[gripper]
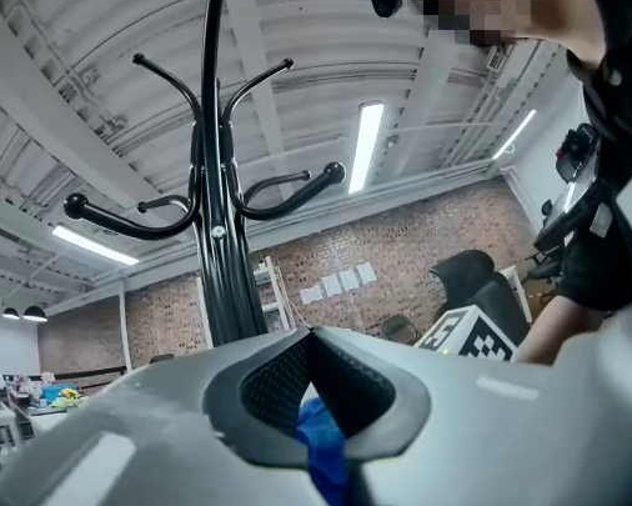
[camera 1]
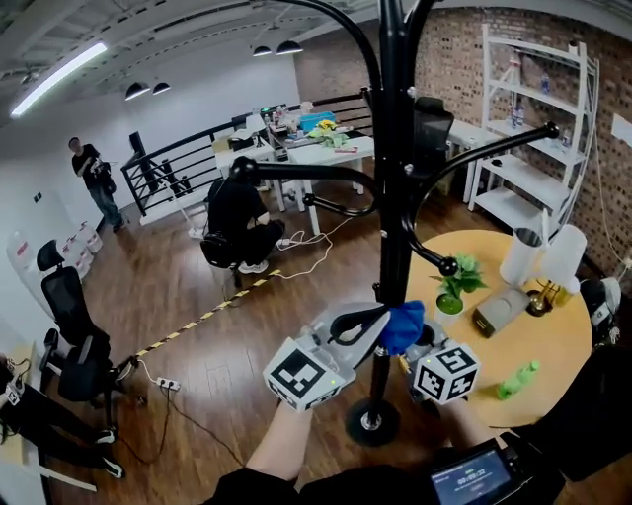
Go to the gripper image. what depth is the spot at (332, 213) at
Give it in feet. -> 10.0
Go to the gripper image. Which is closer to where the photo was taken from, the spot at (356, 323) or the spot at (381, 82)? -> spot at (381, 82)
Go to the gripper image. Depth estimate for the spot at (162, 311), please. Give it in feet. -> 8.6
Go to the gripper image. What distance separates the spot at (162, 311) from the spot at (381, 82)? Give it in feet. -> 14.7
